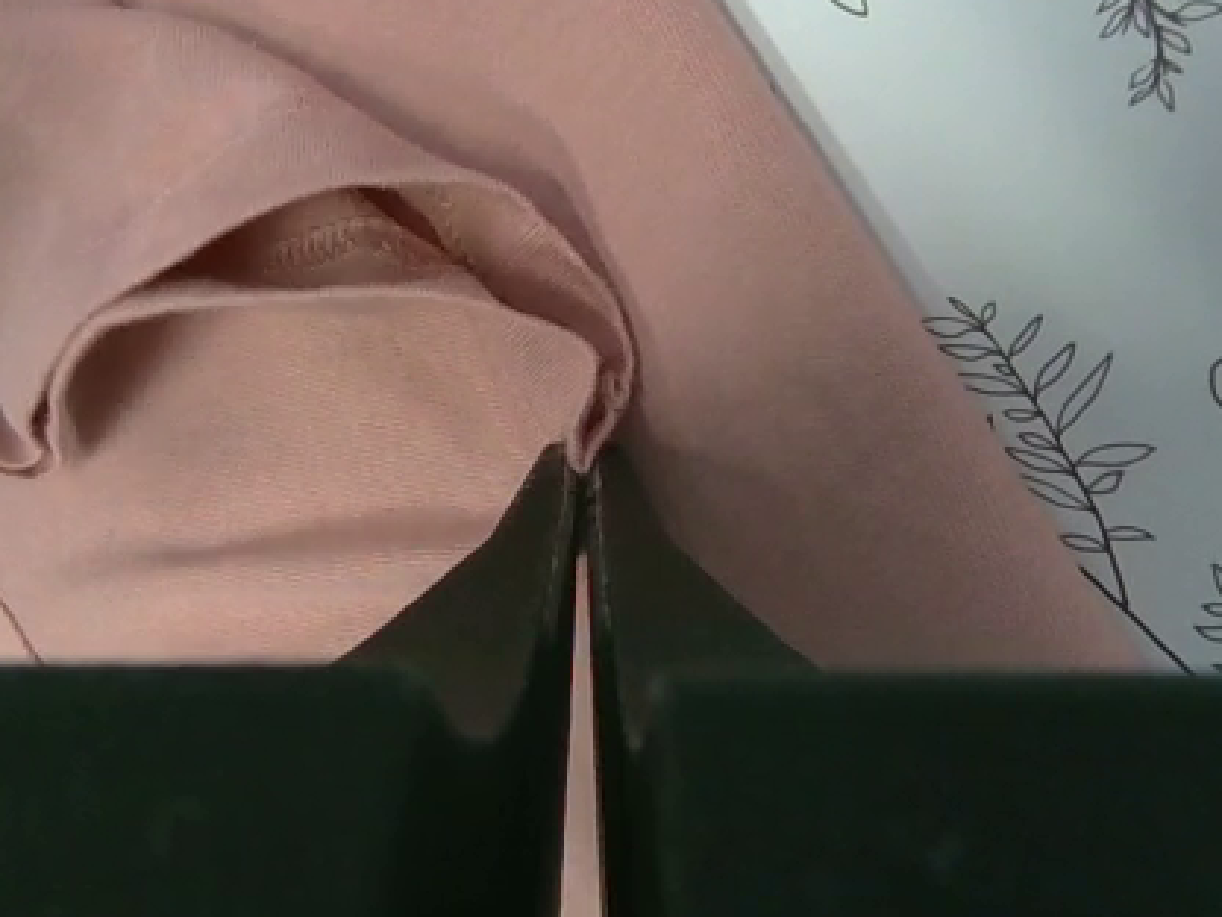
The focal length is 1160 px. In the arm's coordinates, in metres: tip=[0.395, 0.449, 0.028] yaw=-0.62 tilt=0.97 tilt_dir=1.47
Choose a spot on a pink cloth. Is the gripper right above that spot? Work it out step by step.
Pink cloth: pixel (192, 45)
Where the gripper would land: (592, 467)
Offset right in the image ~ -0.067 m
Offset up in the image ~ 0.060 m
Image right, in the arm's axes = (cos(yaw), sin(yaw)) = (cos(-0.62), sin(-0.62)) = (0.814, -0.581)
Image up, in the arm's axes = (-sin(yaw), cos(yaw)) = (0.581, 0.814)
Move = offset right * image right + offset up * image up = -0.067 * (0.814, -0.581) + 0.060 * (0.581, 0.814) = (-0.020, 0.088) m
Goal = tip + move = (0.395, 0.449) + (-0.020, 0.088) = (0.375, 0.537) m
Length of the move = sqrt((-0.020)**2 + 0.088**2) = 0.090 m
Lined up (within 0.02 m)? 0.090 >= 0.02, so no
